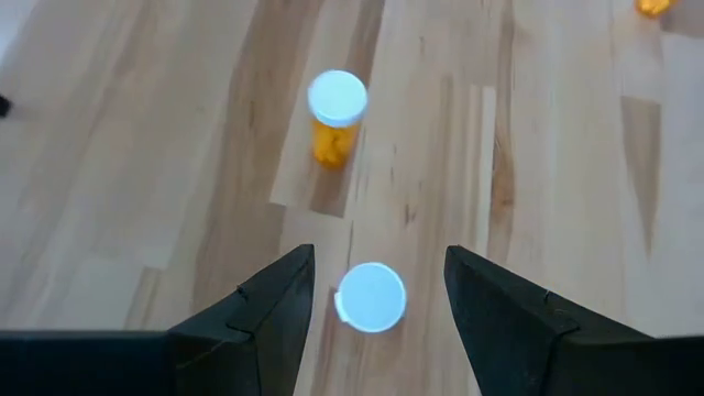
What left-right shift would put the TCP in line with the orange bottle seen at x=336, y=89? The arm's lateral step to align the jaws with the orange bottle seen at x=336, y=89 is 1.9 centimetres to the left.
Give the along-axis distance from the fingertip plane to the orange bottle seen at x=336, y=89. For the fingertips to be even with the orange bottle seen at x=336, y=89, the arm must advance 7.4 centimetres.
